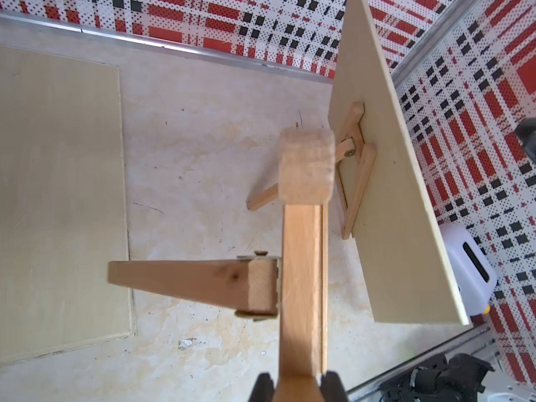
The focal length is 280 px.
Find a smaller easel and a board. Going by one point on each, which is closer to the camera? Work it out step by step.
Smaller easel: pixel (350, 145), depth ≈ 43.7 cm
Board: pixel (12, 202), depth ≈ 39.1 cm
Depths: 39.1 < 43.7
Answer: board
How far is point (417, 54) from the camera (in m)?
0.83
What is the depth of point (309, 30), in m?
0.71
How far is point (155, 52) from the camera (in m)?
0.58
